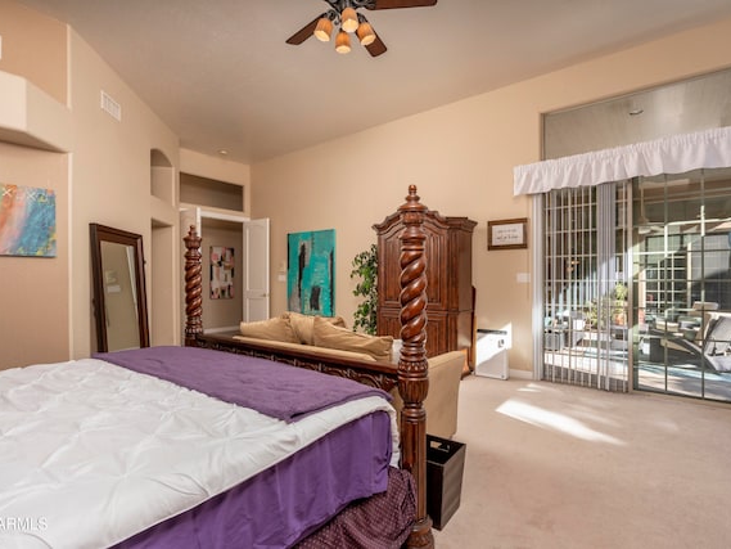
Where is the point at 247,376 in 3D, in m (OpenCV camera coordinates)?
(-0.53, 0.45, 1.80)

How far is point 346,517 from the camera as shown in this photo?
1.39 meters

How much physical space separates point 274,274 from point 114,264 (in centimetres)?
315

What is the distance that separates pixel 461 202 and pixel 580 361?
224 cm

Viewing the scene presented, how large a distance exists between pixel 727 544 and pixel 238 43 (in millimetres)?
4728

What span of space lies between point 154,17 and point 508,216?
12.9 feet

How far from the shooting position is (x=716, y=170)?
3587 millimetres

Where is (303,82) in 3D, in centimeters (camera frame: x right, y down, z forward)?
(-69, -214, 451)

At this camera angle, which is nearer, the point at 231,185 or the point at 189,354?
the point at 189,354

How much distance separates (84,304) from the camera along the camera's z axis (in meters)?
3.69

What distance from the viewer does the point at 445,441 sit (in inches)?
83.3

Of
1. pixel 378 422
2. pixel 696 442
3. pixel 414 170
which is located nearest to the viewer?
pixel 378 422

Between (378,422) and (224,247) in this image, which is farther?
(224,247)

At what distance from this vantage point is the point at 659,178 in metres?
3.87

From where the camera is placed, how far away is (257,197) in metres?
7.45

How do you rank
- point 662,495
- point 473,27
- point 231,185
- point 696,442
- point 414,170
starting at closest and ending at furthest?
point 662,495 → point 696,442 → point 473,27 → point 414,170 → point 231,185

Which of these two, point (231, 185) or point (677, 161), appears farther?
point (231, 185)

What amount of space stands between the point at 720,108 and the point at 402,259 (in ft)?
12.4

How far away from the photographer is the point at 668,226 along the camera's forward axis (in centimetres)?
382

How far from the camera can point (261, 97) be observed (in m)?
4.83

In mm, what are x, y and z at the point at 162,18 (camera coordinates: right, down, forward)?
(-1704, -2146, 3378)

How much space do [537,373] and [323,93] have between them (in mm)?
4040

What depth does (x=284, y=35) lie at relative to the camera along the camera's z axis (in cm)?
363
